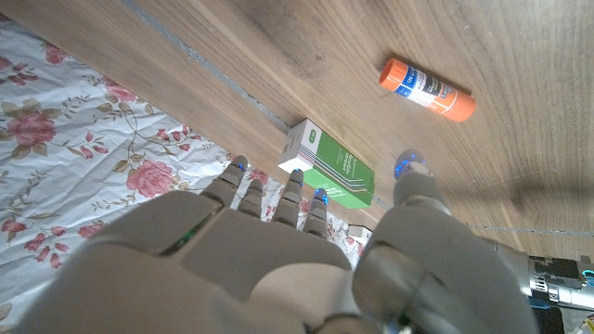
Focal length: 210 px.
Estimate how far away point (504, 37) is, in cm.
18.0
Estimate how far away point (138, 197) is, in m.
0.45
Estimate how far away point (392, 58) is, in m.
0.22
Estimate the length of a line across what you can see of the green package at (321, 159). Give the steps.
Physical size ≈ 20.4 cm
Edges: (287, 139), (374, 191)
Size in pixels = √((374 - 287)² + (191 - 139)²) = 101 px
